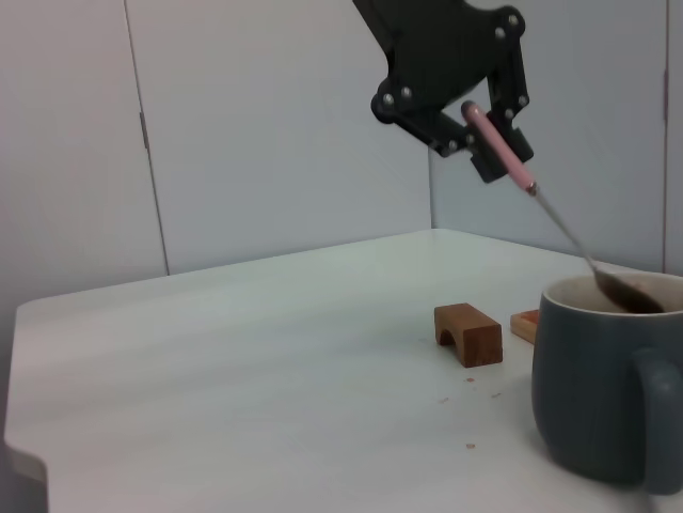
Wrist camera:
How far from the camera would you say the arch at column 466, row 333 is (inches)? Reply in plain English.
=> About 18.2 in.
am i right that the cup at column 597, row 397 is further from camera than the spot at pixel column 409, row 323
Yes or no?
=> no
Which is further off, the spot at pixel column 125, row 135 or the spot at pixel column 626, row 146? Reply in plain English.
=> The spot at pixel column 125, row 135, it's more distant.
Which is closer: the spot at pixel column 367, row 107, the spot at pixel column 545, row 89? Reply in plain English.
=> Should be the spot at pixel column 545, row 89.
what depth is the spot at pixel column 388, row 234 at
Give it in inches. Reply in plain English.
=> I'd estimate 38.4 in.
How far into the scene is the spot at pixel column 286, row 189, counting from the camera (inches)? Reply in plain English.
=> Estimated at 35.5 in.
